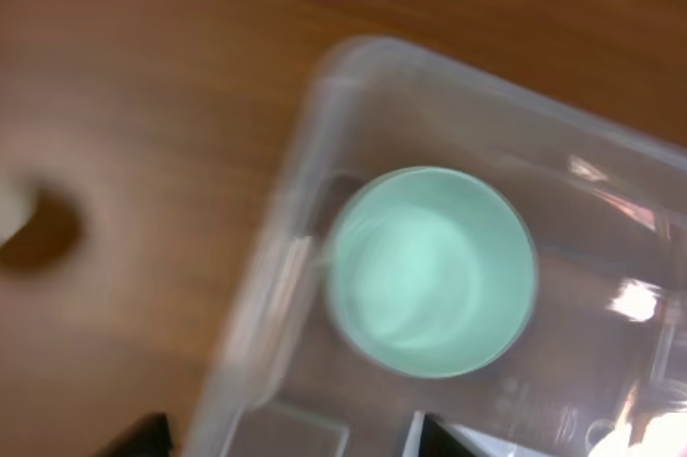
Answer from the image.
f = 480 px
Compared to the container at (636, 358), is the mint green bowl at (432, 282) more to the left or to the right in this photo? Answer in JSON.
Answer:
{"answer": "left"}
Is the mint green bowl at (432, 282) narrow enough to fit in a gripper that opens to 300 mm? Answer in JSON.
Answer:
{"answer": true}
Moving the container at (636, 358) toward the mint green bowl at (432, 282): up or down, as seen in the picture? Answer in JSON.
Answer:
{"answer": "up"}
